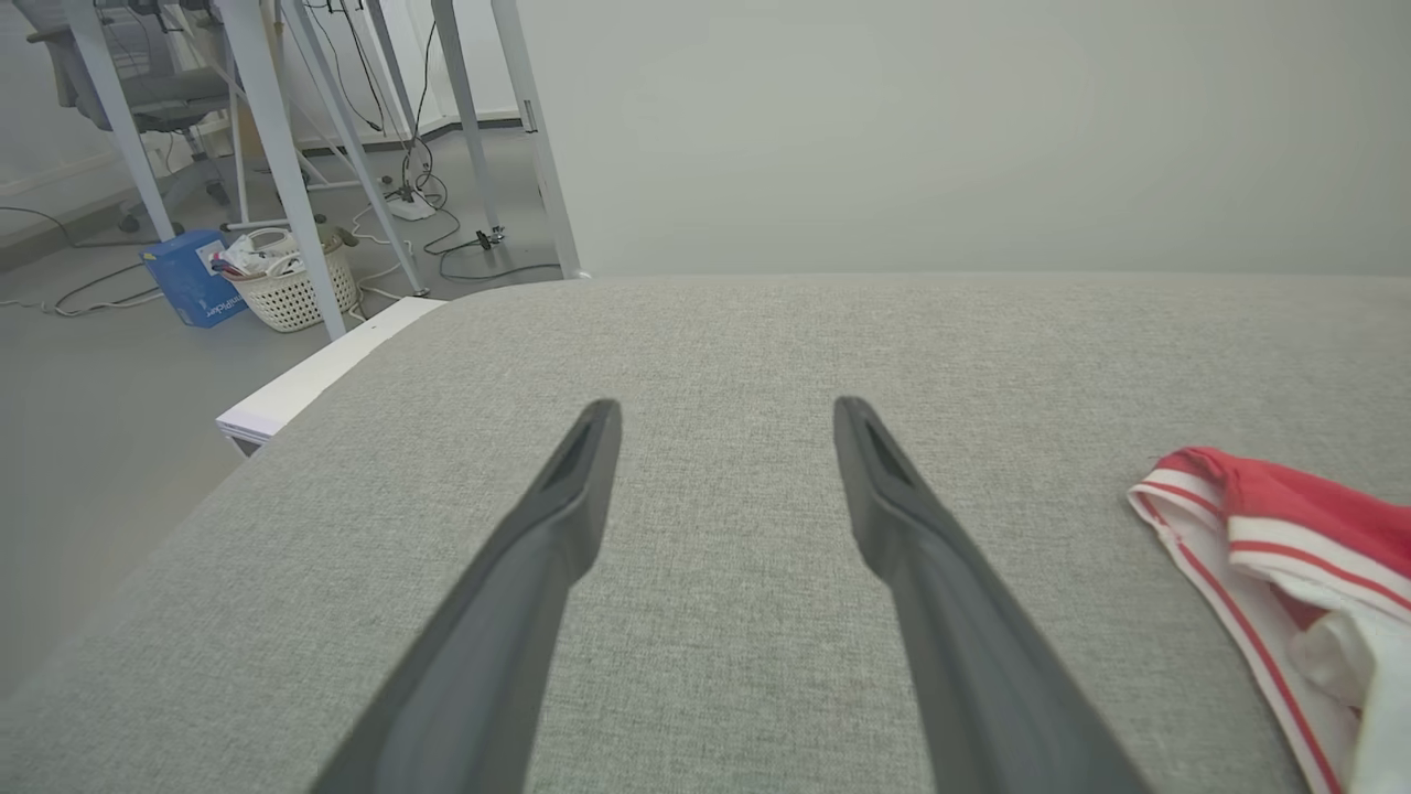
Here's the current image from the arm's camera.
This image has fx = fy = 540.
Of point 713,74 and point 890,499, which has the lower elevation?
Point 713,74.

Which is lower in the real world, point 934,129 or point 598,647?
Point 598,647.

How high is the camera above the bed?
Approx. 18.3cm.

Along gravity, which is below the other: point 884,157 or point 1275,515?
Point 884,157.

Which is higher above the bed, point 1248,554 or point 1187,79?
Point 1187,79.

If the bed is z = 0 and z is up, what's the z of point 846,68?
Approx. 8.4cm.

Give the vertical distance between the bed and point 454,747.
Approx. 12.6cm.

